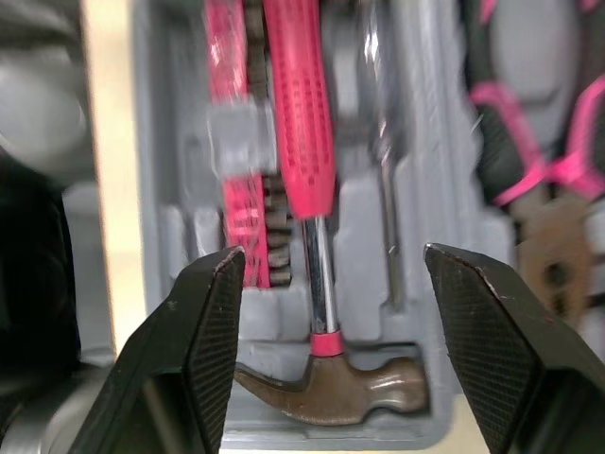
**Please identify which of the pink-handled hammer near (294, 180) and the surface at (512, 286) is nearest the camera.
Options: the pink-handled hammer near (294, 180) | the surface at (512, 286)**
the surface at (512, 286)

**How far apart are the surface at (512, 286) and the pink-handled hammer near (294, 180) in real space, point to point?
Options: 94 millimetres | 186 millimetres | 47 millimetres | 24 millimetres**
94 millimetres

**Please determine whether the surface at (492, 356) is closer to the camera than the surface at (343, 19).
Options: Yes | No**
Yes

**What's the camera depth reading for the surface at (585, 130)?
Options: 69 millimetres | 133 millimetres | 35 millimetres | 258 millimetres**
133 millimetres

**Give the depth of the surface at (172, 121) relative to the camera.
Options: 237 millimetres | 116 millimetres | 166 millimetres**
166 millimetres

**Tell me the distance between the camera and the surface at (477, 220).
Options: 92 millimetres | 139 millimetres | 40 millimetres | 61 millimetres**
139 millimetres

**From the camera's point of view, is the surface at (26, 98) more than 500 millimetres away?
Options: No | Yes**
No

